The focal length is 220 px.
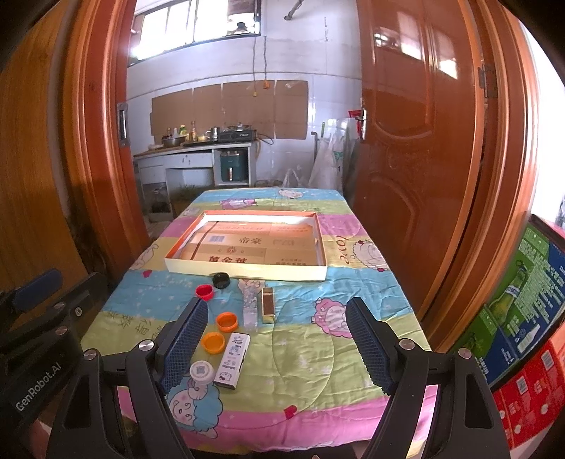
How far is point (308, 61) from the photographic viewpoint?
166.2 centimetres

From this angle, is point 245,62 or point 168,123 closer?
point 245,62

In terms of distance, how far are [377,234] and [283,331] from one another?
0.84m

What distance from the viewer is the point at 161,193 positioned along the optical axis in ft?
6.45

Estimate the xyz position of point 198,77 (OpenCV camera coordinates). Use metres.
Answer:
(-0.865, -1.780, 1.741)

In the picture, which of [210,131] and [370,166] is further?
[210,131]

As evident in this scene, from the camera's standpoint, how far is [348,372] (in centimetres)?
22.1

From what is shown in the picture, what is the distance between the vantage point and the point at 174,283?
0.36 m

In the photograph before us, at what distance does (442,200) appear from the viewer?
1.624 ft

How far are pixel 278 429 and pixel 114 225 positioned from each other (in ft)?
1.47

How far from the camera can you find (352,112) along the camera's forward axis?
1583 mm

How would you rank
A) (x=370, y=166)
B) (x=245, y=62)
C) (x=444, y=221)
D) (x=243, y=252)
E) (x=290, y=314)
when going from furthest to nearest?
1. (x=245, y=62)
2. (x=370, y=166)
3. (x=444, y=221)
4. (x=243, y=252)
5. (x=290, y=314)

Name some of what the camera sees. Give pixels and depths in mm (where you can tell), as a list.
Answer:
- red cap [205,292]: 344 mm
- white patterned lighter [232,360]: 229 mm
- clear lighter [249,307]
- white cap [201,372]: 211 mm
- cartoon-print cloth [317,353]: 249 mm
- shallow cardboard tray [243,271]: 369 mm

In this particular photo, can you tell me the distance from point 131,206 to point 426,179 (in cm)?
82.4

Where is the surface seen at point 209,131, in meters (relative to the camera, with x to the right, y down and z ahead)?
(-0.729, -1.164, 2.010)

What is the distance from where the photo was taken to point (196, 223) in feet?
1.69

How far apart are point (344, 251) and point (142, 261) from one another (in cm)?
43.9

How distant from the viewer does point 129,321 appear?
27.0cm
